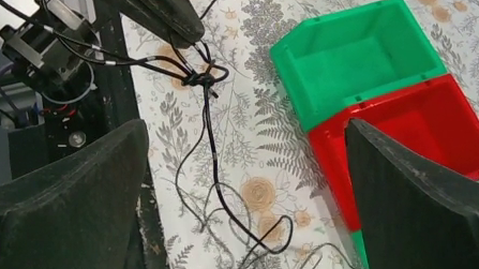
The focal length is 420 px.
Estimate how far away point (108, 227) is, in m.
0.11
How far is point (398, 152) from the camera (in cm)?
10.7
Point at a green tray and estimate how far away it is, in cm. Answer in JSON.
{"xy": [341, 59], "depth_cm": 58.4}
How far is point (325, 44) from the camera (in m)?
0.57
